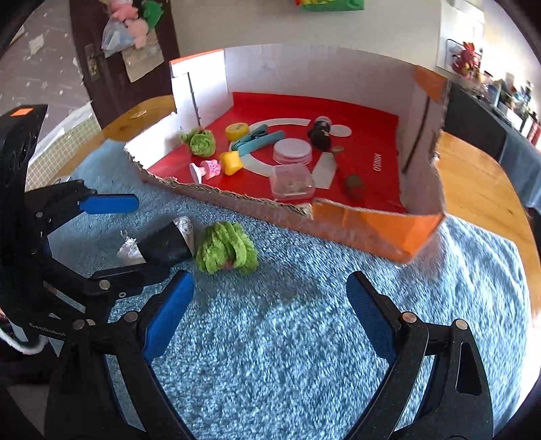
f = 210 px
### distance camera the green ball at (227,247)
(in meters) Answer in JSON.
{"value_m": 0.121}

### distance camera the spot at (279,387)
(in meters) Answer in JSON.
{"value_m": 0.084}

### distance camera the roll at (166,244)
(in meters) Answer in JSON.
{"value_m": 0.128}

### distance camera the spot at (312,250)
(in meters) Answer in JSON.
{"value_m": 0.137}

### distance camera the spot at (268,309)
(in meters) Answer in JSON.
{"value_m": 0.115}

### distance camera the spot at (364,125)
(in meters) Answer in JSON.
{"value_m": 0.240}

